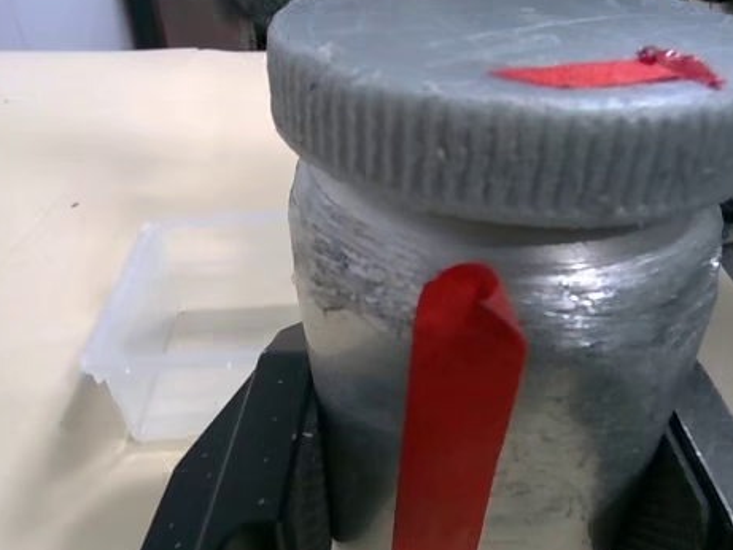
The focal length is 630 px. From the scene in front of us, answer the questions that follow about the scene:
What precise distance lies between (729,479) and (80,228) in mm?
390

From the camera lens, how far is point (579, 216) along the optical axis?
1.98 inches

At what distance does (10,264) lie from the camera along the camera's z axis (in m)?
0.356

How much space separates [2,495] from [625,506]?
231 millimetres

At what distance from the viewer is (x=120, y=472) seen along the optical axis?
23.2 cm

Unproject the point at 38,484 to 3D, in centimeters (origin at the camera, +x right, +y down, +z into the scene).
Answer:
(-11.8, 7.6, 23.1)

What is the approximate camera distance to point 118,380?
212 mm

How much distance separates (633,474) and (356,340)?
0.109 ft

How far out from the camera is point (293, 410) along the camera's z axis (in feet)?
0.222

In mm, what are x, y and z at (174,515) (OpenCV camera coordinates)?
(-18, 23, 60)

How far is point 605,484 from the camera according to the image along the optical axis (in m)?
0.062

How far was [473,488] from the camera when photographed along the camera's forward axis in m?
0.060

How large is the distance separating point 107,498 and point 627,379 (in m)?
0.214

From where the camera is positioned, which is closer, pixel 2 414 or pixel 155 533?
pixel 155 533

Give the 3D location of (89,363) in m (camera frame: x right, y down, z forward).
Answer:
(-0.088, 0.028, 0.206)

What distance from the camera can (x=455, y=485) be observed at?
60 mm

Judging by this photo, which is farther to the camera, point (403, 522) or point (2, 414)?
point (2, 414)

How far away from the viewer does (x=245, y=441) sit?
0.065 metres

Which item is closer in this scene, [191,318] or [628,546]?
[628,546]

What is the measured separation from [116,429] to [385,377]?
0.220 metres

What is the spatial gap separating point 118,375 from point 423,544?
0.557ft
